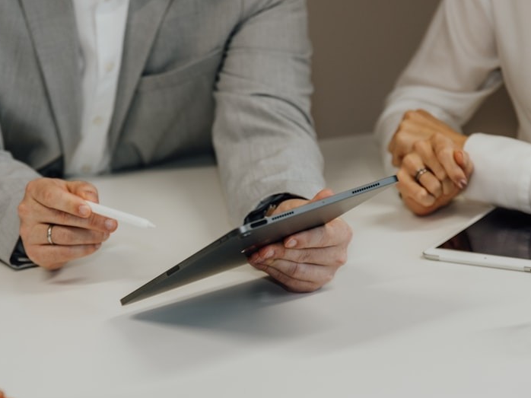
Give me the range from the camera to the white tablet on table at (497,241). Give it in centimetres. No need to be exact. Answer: 118 cm
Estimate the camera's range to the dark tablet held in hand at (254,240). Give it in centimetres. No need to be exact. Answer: 100 cm
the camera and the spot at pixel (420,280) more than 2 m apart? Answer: nope
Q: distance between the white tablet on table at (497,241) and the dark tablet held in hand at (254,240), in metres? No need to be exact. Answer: 0.28 m
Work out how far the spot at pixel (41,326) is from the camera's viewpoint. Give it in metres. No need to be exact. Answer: 1.07 m
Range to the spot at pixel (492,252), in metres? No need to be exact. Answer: 1.16 m
